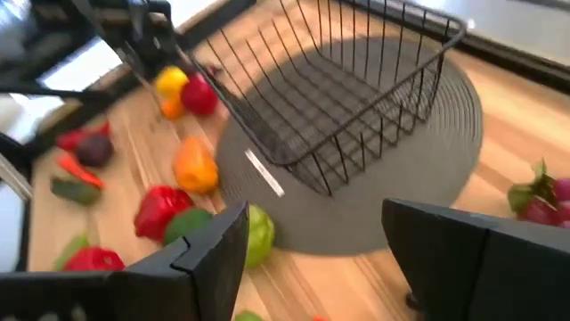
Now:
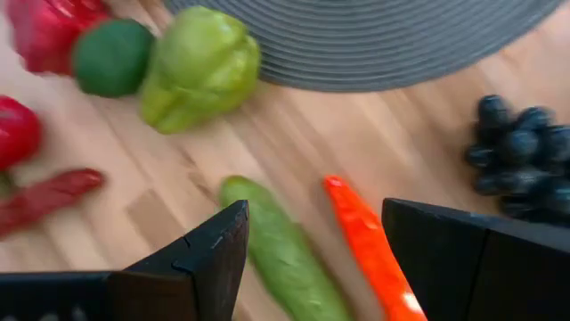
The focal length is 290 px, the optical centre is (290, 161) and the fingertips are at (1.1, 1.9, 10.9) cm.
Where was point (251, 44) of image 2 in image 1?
[269, 223]
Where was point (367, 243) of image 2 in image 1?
out of view
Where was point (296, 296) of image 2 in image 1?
out of view
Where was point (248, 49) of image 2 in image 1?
[267, 226]
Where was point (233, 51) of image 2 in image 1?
[258, 226]
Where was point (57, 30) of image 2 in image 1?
[162, 213]
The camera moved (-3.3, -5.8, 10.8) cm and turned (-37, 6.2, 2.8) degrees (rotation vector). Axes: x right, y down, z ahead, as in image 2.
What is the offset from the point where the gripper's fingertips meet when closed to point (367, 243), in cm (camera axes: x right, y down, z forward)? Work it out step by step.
In image 1: out of view, so can't triangulate
Estimated depth ≈ 18.9 cm
Right of the camera = (x - centre x) * depth / focal length = (367 - 290) * 18.9 / 290 = 5.0 cm
Down from the camera = (y - centre y) * depth / focal length = (243 - 161) * 18.9 / 290 = 5.3 cm
Offset = (right, down, depth) - fingertips = (5.0, 5.3, 18.9) - (1.1, 1.9, 10.9) = (3.9, 3.4, 8.0) cm
Would closing now pinch that exact spot? no
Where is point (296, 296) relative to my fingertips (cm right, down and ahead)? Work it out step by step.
In image 1: out of view, so can't triangulate
Estimated depth ≈ 19.7 cm
Right of the camera = (x - centre x) * depth / focal length = (296 - 290) * 19.7 / 290 = 0.4 cm
Down from the camera = (y - centre y) * depth / focal length = (296 - 161) * 19.7 / 290 = 9.2 cm
Offset = (right, down, depth) - fingertips = (0.4, 9.2, 19.7) - (1.1, 1.9, 10.9) = (-0.7, 7.3, 8.8) cm
Would closing now pinch that exact spot? no
